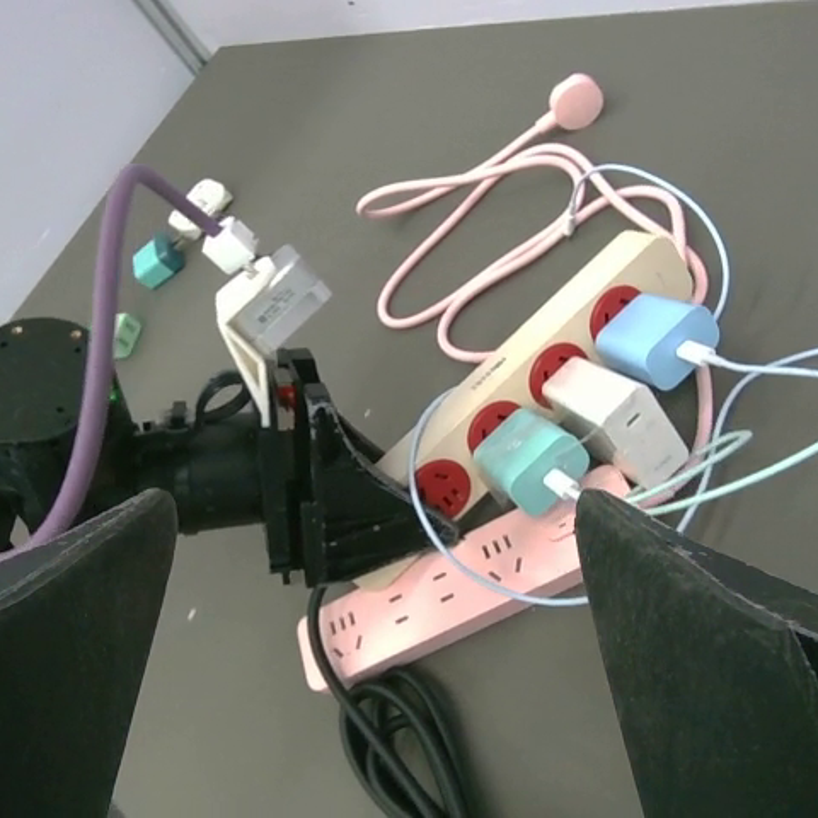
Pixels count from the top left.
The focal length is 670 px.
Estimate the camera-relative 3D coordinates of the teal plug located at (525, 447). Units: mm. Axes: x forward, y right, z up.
(328, 66, -16)

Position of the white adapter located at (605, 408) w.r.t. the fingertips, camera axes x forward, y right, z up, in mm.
(163, 104, 23)

